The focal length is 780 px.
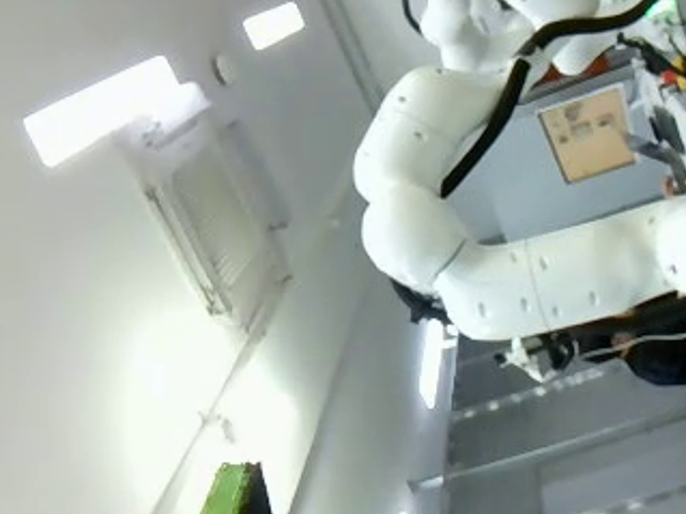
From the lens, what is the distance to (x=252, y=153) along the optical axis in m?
3.658

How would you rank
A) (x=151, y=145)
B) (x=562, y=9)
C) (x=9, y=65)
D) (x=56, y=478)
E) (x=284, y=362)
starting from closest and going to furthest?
1. (x=562, y=9)
2. (x=56, y=478)
3. (x=9, y=65)
4. (x=151, y=145)
5. (x=284, y=362)

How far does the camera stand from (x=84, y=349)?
7.651ft

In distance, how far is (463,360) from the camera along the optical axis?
5.439m

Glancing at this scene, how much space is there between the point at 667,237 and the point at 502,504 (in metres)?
3.914

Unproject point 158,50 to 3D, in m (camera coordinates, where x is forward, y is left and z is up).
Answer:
(3.279, 0.817, 0.893)

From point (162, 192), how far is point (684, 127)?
73.60 inches

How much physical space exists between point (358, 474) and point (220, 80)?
2023mm

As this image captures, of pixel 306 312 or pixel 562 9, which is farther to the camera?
pixel 306 312

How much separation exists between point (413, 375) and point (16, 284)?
9.919ft

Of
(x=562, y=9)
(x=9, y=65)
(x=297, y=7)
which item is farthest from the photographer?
(x=297, y=7)

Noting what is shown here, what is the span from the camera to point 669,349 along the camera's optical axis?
9.269ft

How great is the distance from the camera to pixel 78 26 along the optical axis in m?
2.790

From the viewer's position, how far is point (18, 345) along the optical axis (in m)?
2.088

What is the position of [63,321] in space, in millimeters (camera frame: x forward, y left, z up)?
(2285, 855, -190)

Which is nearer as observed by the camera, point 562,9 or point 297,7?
point 562,9

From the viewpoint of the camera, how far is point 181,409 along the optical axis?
2.657 meters

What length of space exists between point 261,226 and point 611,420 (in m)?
2.507

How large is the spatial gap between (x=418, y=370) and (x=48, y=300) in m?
3.026

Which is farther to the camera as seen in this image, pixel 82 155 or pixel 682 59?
pixel 82 155

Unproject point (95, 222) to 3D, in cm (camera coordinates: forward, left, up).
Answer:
(257.2, 84.1, 11.8)

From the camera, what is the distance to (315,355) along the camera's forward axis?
3.695 metres

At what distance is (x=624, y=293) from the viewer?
824mm
